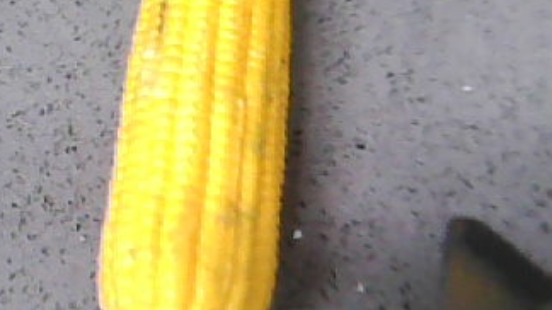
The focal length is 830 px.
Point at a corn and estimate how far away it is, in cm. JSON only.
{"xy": [189, 234], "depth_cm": 21.9}
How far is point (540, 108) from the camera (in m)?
0.270
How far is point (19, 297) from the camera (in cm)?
26.6
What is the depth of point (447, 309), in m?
0.112
